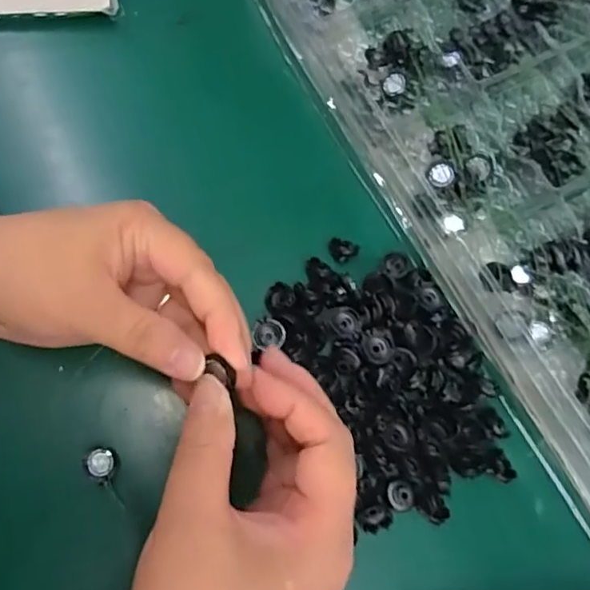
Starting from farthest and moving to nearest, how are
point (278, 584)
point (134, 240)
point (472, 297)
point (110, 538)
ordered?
1. point (472, 297)
2. point (110, 538)
3. point (134, 240)
4. point (278, 584)

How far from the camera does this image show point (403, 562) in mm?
285

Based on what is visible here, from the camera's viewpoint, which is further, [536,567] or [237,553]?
[536,567]

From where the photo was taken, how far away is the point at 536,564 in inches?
11.51

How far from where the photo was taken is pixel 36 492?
27.8 cm

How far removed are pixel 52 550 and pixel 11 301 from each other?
15.0 centimetres

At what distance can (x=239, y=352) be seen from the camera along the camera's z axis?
0.21 metres

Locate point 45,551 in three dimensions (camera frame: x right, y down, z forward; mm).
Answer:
(-127, 129, 276)

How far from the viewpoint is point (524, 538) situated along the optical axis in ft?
0.97

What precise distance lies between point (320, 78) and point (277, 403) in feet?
0.69

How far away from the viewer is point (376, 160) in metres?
0.33

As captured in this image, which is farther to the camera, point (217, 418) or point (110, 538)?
point (110, 538)

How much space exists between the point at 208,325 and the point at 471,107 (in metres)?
0.21

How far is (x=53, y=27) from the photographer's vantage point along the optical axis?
1.077 ft

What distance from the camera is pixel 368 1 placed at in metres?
0.34

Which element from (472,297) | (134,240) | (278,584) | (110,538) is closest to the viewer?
(278,584)

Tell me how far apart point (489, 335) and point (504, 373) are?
0.068 ft

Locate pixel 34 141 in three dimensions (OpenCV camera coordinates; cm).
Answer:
(-19.3, -11.4, 38.8)

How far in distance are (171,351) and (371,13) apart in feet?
0.81

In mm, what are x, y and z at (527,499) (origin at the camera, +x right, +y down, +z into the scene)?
(111, 100, 302)

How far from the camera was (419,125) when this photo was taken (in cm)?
32.0

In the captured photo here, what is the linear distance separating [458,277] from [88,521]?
0.23 m
